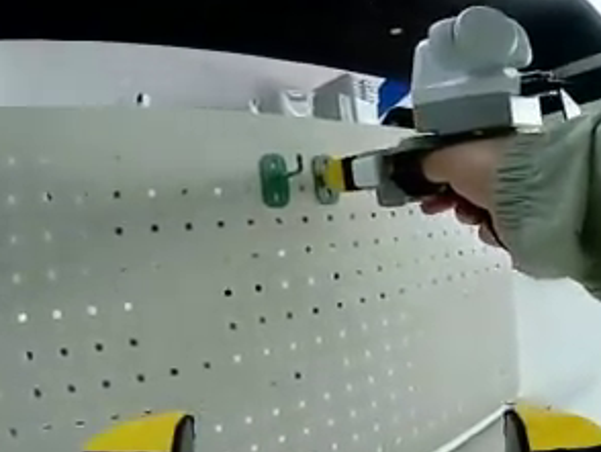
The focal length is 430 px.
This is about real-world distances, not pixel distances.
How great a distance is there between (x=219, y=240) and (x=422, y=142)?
16.2 centimetres

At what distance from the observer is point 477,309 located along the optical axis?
0.482 meters

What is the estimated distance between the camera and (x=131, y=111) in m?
0.290

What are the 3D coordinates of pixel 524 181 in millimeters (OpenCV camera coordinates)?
(114, -23, 200)

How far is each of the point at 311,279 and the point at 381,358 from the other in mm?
110

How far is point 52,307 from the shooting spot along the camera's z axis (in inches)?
9.84

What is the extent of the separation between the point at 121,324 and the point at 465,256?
37.3 cm

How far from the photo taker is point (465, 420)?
1.492 ft

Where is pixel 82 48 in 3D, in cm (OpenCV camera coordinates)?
(-151.3, -118.2, 250.6)

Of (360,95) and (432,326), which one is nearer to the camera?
(432,326)

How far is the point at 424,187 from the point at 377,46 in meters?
3.566

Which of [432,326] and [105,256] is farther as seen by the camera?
[432,326]

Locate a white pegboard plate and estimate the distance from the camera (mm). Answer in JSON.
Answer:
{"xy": [154, 309], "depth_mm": 288}

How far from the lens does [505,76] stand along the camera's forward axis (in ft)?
0.706

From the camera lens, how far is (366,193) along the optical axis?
40.1 cm

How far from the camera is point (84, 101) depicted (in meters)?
2.489

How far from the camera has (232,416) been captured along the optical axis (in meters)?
0.308

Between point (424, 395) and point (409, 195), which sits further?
point (424, 395)
